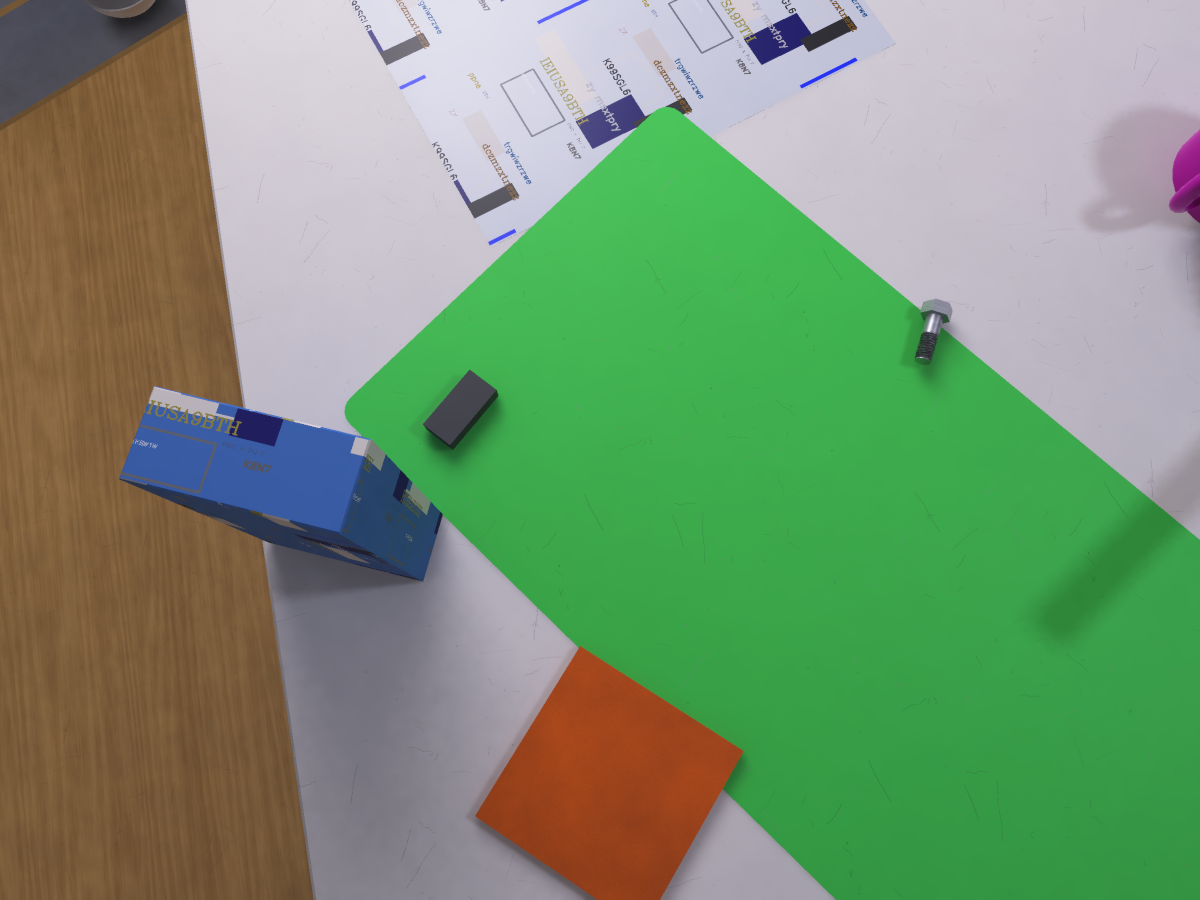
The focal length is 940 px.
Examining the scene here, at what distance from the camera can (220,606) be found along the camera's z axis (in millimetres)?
1284

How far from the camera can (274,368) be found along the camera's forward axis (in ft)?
1.83

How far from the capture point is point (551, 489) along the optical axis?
0.54m

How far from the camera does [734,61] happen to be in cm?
60.9

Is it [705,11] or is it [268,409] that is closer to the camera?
[268,409]

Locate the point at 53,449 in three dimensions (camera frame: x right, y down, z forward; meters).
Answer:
(-0.779, -0.001, 1.339)

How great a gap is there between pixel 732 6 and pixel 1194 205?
1.016ft

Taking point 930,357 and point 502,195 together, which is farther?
point 502,195

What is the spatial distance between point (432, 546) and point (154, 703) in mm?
925

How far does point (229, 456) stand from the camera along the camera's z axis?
36.9cm

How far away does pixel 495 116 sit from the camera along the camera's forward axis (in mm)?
600

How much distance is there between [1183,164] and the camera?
57.6 cm

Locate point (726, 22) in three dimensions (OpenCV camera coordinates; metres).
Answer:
(0.083, -0.280, 0.616)

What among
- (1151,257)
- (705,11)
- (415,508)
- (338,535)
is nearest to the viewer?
(338,535)

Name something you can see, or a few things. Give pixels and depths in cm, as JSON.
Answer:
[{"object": "bolt", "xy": [931, 328], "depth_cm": 55.0}, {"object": "box", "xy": [284, 482], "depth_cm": 36.7}]

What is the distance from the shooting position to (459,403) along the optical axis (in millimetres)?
541

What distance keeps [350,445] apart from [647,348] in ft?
0.78

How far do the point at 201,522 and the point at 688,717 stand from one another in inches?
39.79
